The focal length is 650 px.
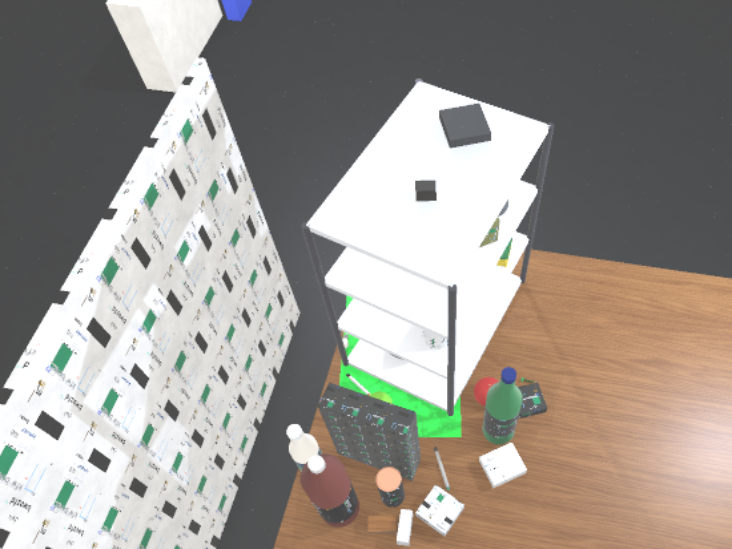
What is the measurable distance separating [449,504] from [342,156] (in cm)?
185.5

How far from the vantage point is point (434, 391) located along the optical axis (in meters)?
1.554

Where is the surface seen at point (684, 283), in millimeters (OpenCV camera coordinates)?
(853, 23, 1666)

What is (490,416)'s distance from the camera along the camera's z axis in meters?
1.370

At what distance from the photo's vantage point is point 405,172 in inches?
48.84

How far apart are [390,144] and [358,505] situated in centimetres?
78.2

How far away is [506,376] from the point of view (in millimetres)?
1247

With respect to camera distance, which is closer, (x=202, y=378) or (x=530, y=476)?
(x=530, y=476)

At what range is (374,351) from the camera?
1.635 metres

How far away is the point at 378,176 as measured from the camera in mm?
1241

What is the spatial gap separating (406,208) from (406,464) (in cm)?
55.4

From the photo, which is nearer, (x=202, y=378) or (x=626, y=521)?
(x=626, y=521)

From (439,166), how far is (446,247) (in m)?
0.192

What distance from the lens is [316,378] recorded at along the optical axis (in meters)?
2.300

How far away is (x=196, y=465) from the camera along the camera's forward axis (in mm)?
1790

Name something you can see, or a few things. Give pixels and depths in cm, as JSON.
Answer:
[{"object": "can", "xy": [390, 487], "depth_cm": 131.5}, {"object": "block", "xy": [405, 527], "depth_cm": 135.8}, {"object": "box", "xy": [465, 125], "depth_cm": 126.5}]

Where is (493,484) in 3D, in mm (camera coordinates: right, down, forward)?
(284, 470, 1405)

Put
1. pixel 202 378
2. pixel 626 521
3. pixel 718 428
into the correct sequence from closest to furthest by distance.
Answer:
pixel 626 521
pixel 718 428
pixel 202 378
